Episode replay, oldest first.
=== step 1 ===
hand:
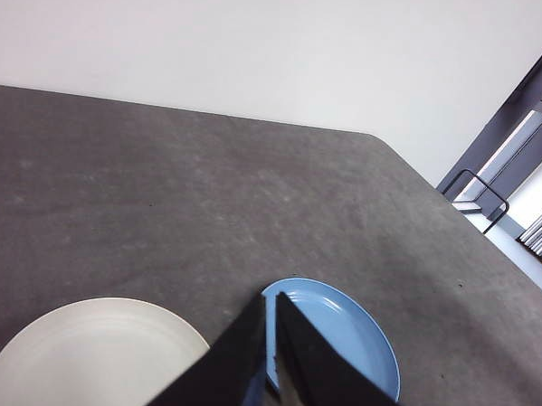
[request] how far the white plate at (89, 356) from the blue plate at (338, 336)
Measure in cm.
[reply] The white plate at (89, 356) and the blue plate at (338, 336) are 30.5 cm apart.
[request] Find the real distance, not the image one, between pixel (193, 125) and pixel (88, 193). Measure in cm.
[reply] Taking depth into account, pixel (193, 125) and pixel (88, 193) are 32.0 cm apart.
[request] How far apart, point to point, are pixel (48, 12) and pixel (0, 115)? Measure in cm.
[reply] Pixel (48, 12) and pixel (0, 115) sit about 16.9 cm from each other.
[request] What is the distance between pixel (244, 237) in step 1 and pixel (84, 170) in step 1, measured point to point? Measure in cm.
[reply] The distance separating pixel (244, 237) in step 1 and pixel (84, 170) in step 1 is roughly 24.9 cm.
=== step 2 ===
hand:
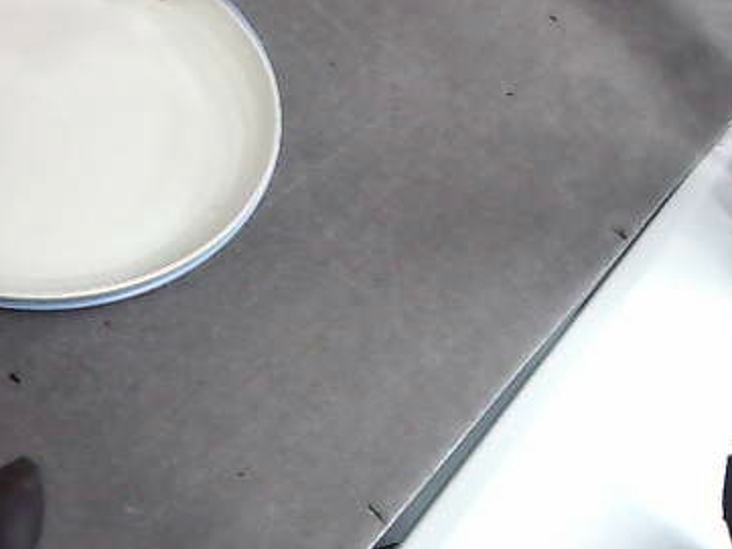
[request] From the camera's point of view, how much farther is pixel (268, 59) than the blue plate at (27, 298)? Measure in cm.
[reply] The camera's distance to pixel (268, 59) is greater than its distance to the blue plate at (27, 298) by 11.7 cm.
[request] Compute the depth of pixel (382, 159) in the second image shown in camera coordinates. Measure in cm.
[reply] The camera sees pixel (382, 159) in the second image shown at a depth of 48.9 cm.
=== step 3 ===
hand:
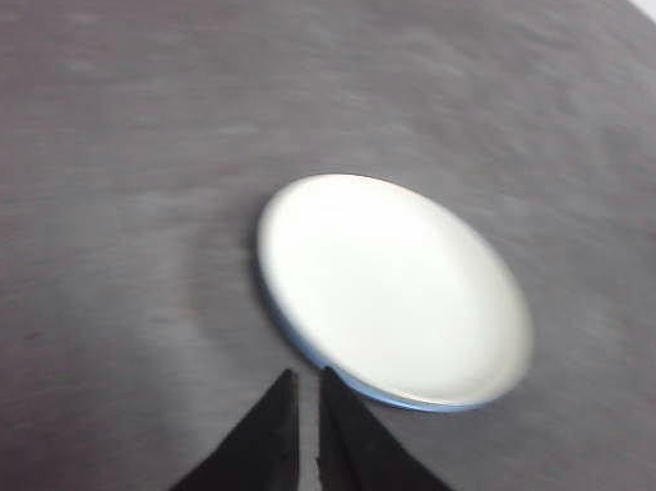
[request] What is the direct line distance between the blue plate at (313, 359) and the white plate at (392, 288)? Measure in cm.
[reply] The blue plate at (313, 359) and the white plate at (392, 288) sit about 9.9 cm from each other.
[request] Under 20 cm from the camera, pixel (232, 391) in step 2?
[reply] no
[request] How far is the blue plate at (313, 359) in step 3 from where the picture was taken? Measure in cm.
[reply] The blue plate at (313, 359) in step 3 has a depth from the camera of 38.3 cm.
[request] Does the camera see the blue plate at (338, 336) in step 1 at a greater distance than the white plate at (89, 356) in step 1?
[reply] yes
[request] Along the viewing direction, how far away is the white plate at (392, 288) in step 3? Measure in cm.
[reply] From where the picture was taken, the white plate at (392, 288) in step 3 is about 45.1 cm away.
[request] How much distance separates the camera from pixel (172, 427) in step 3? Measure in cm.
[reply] The estimated depth of pixel (172, 427) in step 3 from the camera is 33.3 cm.
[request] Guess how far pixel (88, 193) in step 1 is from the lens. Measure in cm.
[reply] Along the camera's viewing axis, pixel (88, 193) in step 1 is 55.6 cm out.
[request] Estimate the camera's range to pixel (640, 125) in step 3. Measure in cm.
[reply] Pixel (640, 125) in step 3 is at a depth of 77.4 cm.
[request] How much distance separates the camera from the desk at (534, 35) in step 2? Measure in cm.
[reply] Relative to the camera, the desk at (534, 35) in step 2 sits at a depth of 57.4 cm.
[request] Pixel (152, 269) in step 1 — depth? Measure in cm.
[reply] Pixel (152, 269) in step 1 appears at a camera distance of 50.4 cm.
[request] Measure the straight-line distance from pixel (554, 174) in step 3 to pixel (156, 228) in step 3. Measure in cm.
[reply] The real-world distance between pixel (554, 174) in step 3 and pixel (156, 228) in step 3 is approximately 43.3 cm.
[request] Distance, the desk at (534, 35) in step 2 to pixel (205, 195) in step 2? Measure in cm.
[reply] The distance separating the desk at (534, 35) in step 2 and pixel (205, 195) in step 2 is roughly 25.3 cm.
